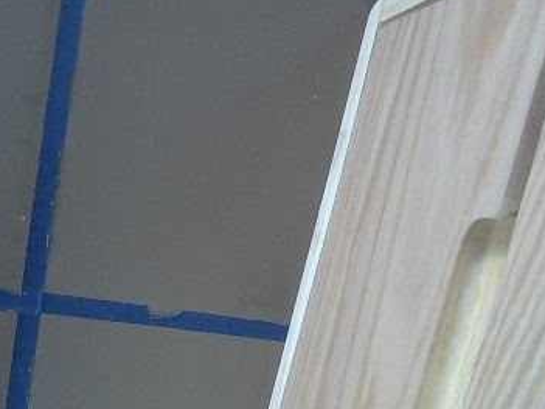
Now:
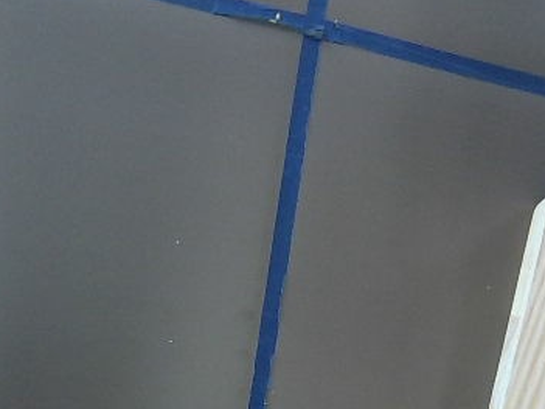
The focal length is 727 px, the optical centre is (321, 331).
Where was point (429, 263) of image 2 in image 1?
[247, 61]
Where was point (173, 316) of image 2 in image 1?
out of view
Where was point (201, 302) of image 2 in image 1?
out of view
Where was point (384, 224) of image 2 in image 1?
[195, 9]
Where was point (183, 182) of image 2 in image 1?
out of view
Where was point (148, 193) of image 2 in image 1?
out of view
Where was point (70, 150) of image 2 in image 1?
out of view
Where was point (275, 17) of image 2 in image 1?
out of view
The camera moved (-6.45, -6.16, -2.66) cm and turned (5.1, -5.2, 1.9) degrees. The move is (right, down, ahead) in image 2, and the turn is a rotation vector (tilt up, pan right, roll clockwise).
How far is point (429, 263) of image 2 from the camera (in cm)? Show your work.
Same point in image 1: (247, 61)
Lens distortion: small
Corrected for the turn = (247, 61) rotated by (-5.1, 5.2, -1.9) degrees = (307, 135)
Disparity in y = 135 − 263 = -128 px
Pixels from centre = 135 − 331 = -196 px
Depth = (focal length × move down − pixels from centre × move ahead) / disparity = (727 × (-6.16) − (-196) × (-2.66)) / (-128) = (-4478.32 − 521.36) / (-128) = -4999.68 / (-128) = 39.1 cm
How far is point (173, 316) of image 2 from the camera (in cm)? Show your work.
Same point in image 1: out of view, so can't triangulate
Depth by eye ≈ 35.7 cm
